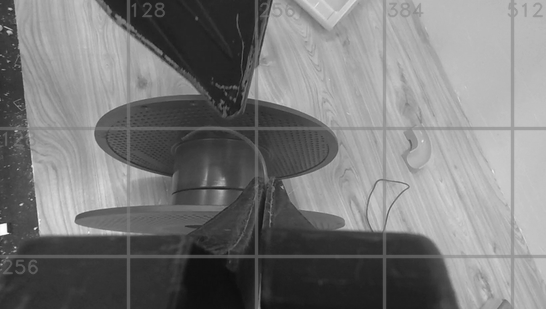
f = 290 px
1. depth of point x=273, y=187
around 12.5cm
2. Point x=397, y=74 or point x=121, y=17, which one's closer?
point x=121, y=17
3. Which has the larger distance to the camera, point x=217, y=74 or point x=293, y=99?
point x=293, y=99
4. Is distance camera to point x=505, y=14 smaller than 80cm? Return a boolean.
true
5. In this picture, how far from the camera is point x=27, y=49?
around 31.3cm
